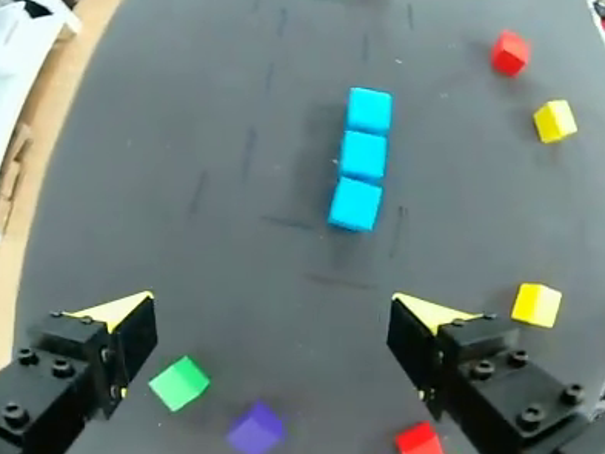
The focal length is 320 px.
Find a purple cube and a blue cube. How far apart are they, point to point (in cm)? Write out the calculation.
Purple cube: pixel (259, 431), depth: about 18.4 cm
Blue cube: pixel (354, 208), depth: about 21.7 cm
Difference across the image: about 17.7 cm
Depth difference = 21.7 - 18.4 = 3.3 cm
Total distance = sqrt(difference across the image^2 + depth difference^2) = sqrt(17.7^2 + 3.3^2) = 18.0 cm
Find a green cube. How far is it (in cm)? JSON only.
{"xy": [183, 380], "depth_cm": 20.1}
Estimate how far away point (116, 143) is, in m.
0.284
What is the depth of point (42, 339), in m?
0.060
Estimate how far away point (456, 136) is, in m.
0.249
